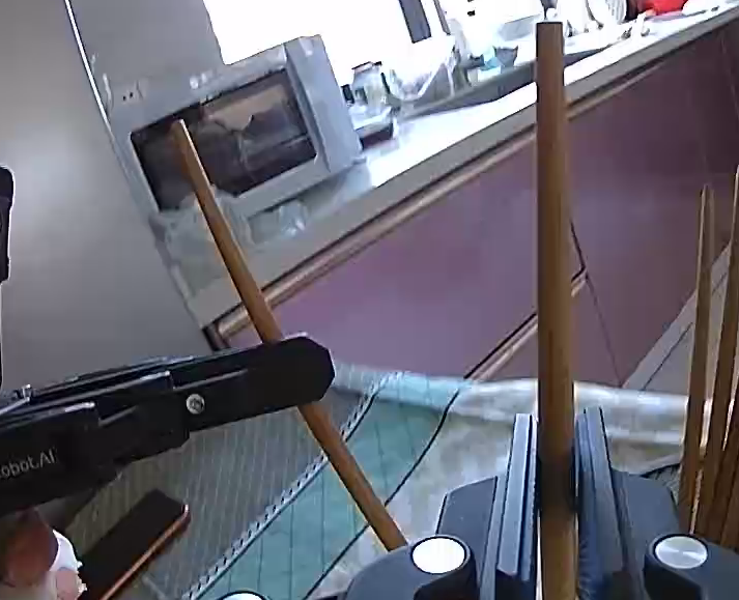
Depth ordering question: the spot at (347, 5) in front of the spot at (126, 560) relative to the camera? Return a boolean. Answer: false
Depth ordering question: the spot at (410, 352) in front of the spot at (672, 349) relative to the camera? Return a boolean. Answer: true
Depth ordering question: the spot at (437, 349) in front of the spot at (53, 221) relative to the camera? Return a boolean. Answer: false
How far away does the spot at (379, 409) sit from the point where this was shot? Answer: ~52.8cm
